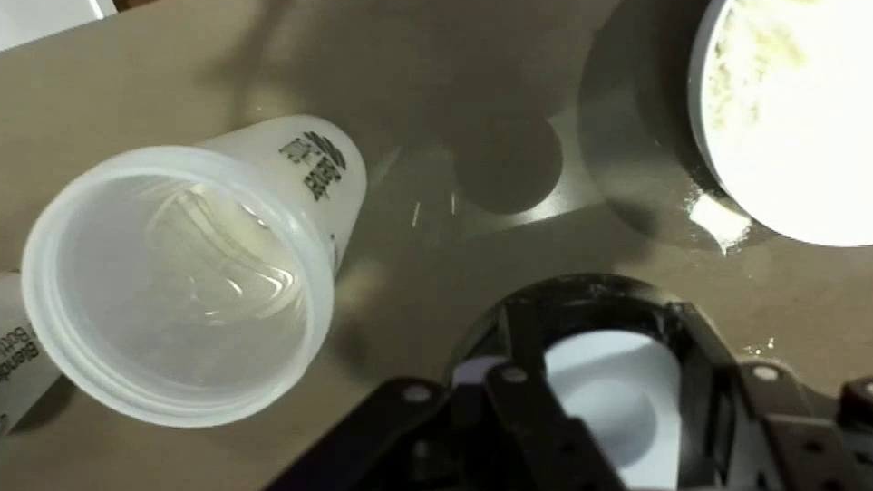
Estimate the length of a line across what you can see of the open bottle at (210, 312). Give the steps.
Physical span ≈ 8.9 cm
Opposite edges: (174, 146), (235, 421)
Span in the image = √((235 - 174)² + (421 - 146)²) = 282 px
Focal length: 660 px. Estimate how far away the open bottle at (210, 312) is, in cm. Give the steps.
Distance = focal length × physical span / span in the image = 660 × 8.9 / 282 = 20.8 cm
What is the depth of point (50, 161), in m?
0.374
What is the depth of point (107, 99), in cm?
36.3
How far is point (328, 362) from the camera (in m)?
0.428
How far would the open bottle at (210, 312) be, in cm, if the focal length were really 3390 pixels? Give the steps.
Distance = focal length × physical span / span in the image = 3390 × 8.9 / 282 = 107.0 cm
